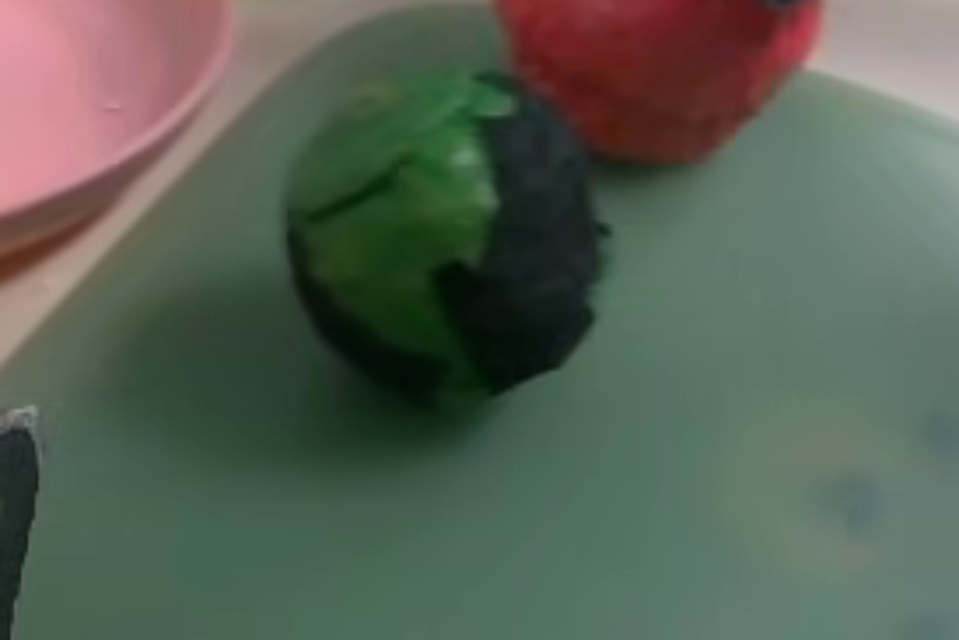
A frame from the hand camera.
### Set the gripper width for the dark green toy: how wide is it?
5 centimeters

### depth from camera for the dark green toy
22 centimeters

